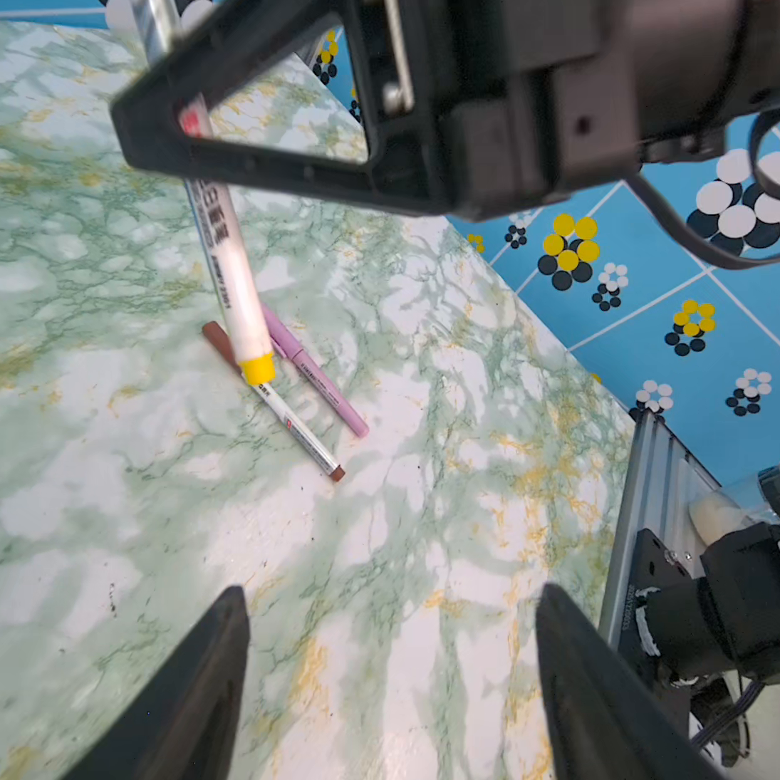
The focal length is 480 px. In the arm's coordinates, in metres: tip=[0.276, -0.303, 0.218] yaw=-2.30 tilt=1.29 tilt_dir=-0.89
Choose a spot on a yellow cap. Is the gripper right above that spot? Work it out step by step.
Yellow cap: pixel (258, 370)
Spot straight below the gripper: (160, 746)
Error right in the picture ≈ -0.031 m (as if seen from straight overhead; perspective puts the point's pixel right of the landing spot)
Error up in the picture ≈ 0.057 m
Picture right, in the arm's axes = (cos(yaw), sin(yaw)) = (cos(-2.30), sin(-2.30)) = (-0.666, -0.746)
Picture up, in the arm's axes = (-sin(yaw), cos(yaw)) = (0.746, -0.666)
Move = error right × picture right + error up × picture up = -0.031 × (-0.666, -0.746) + 0.057 × (0.746, -0.666) = (0.063, -0.015) m
Target = tip + move = (0.276, -0.303) + (0.063, -0.015) = (0.339, -0.318) m
Length of the move = √(0.063² + (-0.015)²) = 0.065 m
Lined up (within 0.02 m)? 0.065 ≥ 0.02, so no
